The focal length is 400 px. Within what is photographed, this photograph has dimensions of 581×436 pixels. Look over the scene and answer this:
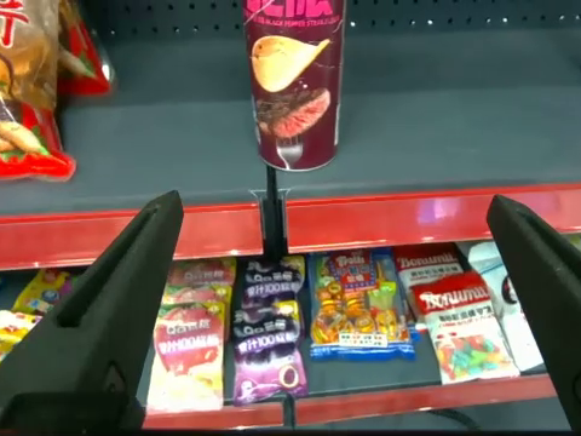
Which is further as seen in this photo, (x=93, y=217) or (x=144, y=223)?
(x=93, y=217)

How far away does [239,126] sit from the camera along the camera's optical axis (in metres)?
0.355

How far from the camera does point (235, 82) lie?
1.359 feet

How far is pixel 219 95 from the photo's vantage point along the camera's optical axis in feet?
1.301

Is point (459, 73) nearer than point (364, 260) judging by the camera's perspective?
Yes

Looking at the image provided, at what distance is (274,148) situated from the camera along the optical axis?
0.297m

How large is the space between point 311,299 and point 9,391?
2.003ft

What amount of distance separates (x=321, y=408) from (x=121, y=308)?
572 mm

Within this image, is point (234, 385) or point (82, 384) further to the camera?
point (234, 385)

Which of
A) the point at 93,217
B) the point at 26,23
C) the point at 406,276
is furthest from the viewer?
the point at 406,276

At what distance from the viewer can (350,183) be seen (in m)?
0.291

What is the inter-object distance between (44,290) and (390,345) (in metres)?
0.592

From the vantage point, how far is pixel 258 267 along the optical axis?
2.379 ft

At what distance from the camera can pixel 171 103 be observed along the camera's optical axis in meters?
0.387

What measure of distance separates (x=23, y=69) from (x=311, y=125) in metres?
0.238

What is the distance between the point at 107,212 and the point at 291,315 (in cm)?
42.1

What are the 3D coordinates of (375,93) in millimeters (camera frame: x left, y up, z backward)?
(-85, 122, -390)

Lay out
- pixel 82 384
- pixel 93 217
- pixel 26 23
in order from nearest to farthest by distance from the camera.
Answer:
pixel 82 384
pixel 93 217
pixel 26 23

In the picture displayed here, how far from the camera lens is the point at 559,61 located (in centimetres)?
43.5

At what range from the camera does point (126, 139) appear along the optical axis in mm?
346

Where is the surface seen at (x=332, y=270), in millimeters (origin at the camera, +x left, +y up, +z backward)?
(-74, -93, -688)

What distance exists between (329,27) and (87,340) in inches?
8.76

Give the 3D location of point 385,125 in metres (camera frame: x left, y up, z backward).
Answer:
(-0.085, 0.082, -0.349)
